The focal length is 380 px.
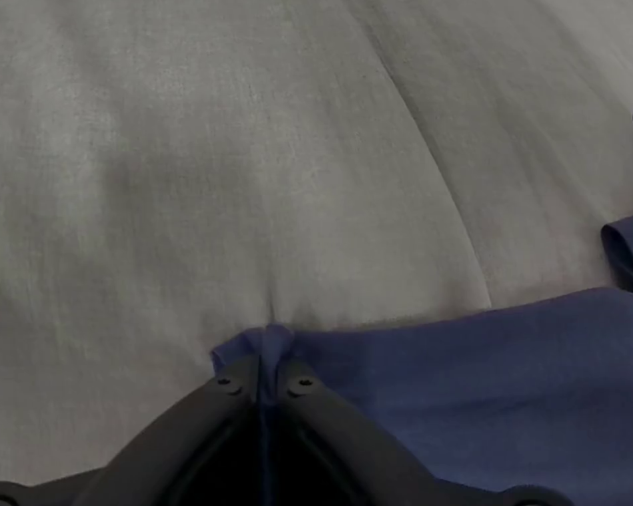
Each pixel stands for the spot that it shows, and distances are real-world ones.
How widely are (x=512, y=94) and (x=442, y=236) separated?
102mm

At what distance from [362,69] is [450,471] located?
0.505 ft

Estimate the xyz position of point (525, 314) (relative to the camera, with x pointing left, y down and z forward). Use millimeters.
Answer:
(-73, 23, 121)

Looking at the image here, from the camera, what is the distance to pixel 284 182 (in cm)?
11.6

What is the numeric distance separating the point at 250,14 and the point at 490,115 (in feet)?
0.39

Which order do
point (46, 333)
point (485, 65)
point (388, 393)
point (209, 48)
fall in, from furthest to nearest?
point (485, 65) > point (209, 48) > point (388, 393) > point (46, 333)

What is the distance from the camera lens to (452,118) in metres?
0.14

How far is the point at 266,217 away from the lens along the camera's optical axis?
0.11m

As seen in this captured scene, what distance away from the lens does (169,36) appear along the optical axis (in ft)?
0.42

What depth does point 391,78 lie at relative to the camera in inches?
5.74

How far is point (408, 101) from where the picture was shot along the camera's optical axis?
0.14 meters

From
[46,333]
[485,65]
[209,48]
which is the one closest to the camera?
[46,333]

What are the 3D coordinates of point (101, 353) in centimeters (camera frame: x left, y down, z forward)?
(5.4, 2.8, 8.6)

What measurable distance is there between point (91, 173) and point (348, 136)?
3.43 inches

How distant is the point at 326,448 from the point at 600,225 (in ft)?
0.52

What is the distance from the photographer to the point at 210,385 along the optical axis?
88mm

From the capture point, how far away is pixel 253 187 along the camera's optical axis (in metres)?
0.11

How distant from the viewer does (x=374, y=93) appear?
0.459 feet

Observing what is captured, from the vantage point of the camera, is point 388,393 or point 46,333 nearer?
point 46,333

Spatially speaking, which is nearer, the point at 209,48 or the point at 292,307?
the point at 292,307

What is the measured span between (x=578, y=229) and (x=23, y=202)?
0.21 meters

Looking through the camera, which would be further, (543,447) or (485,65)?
(485,65)

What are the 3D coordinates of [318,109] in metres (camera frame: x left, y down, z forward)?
(-0.002, -0.052, 0.130)
